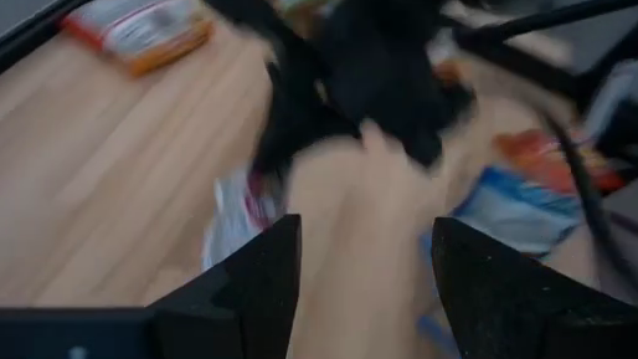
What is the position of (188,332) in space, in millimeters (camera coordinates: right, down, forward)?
(-13, 16, 42)

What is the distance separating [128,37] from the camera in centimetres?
45.7

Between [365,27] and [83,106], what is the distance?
348 millimetres

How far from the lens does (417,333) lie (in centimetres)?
39.5

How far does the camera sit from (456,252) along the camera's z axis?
88 mm

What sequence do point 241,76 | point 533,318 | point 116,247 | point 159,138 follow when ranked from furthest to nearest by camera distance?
point 241,76, point 159,138, point 116,247, point 533,318

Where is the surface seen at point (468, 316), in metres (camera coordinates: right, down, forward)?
(0.032, 0.029, 0.084)

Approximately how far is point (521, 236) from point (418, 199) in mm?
122

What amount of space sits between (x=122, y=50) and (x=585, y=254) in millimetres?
622

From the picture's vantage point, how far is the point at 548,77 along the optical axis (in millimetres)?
709

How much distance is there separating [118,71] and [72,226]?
0.648ft

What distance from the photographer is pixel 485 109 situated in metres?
0.623

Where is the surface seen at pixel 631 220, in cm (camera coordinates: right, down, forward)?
(157.6, 20.7, 195.1)

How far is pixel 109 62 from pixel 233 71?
14.2 cm

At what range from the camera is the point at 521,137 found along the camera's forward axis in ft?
1.867

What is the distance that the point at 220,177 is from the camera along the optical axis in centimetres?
42.8

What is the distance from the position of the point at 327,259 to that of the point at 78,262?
221 millimetres

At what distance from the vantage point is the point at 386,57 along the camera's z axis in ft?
0.673

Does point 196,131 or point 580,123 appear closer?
point 196,131

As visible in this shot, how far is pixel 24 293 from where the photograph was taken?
0.324 m

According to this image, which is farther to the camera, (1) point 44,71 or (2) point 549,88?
(2) point 549,88

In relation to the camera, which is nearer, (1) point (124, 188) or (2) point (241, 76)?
(1) point (124, 188)

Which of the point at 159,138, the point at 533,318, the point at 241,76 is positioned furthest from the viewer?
the point at 241,76
